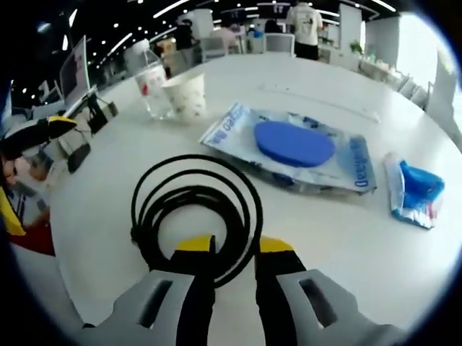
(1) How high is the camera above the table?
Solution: The camera is at 131 mm.
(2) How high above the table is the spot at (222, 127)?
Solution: Its height is 15 mm.
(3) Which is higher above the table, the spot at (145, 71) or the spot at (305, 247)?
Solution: The spot at (145, 71) is higher.
